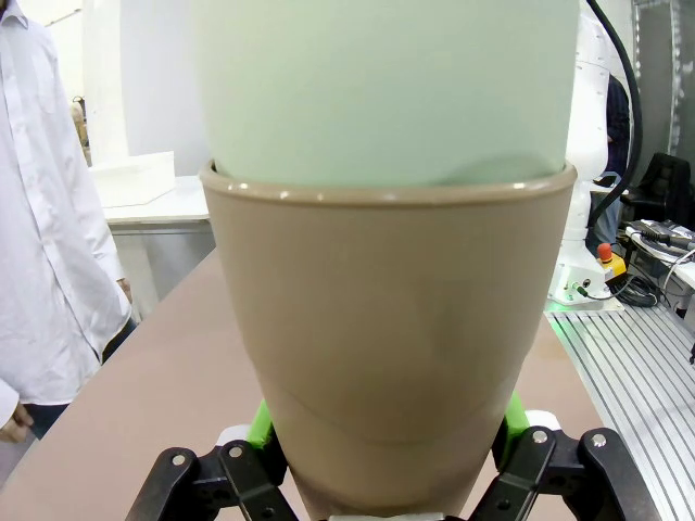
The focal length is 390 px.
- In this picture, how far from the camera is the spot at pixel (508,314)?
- 6.6 centimetres
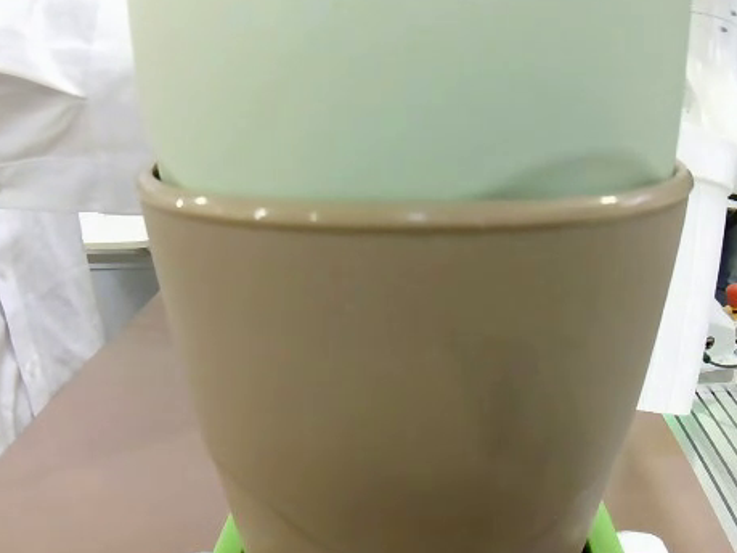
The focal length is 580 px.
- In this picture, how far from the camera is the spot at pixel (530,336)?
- 6.1 centimetres
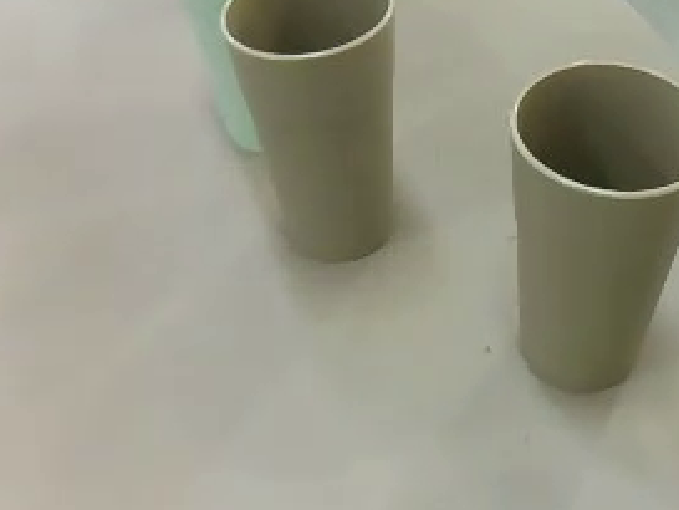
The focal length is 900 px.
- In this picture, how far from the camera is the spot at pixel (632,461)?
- 42.9 centimetres
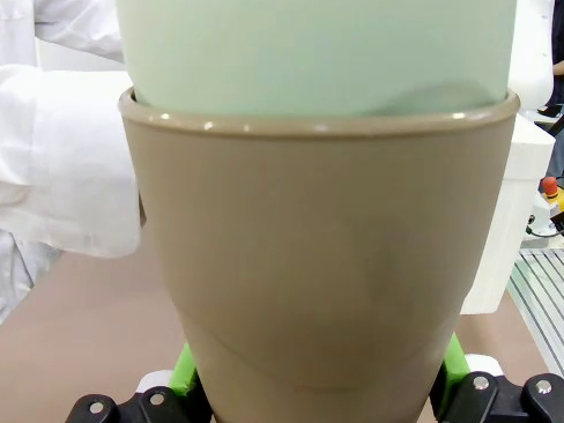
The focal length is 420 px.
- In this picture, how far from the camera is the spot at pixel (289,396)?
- 8.3 centimetres
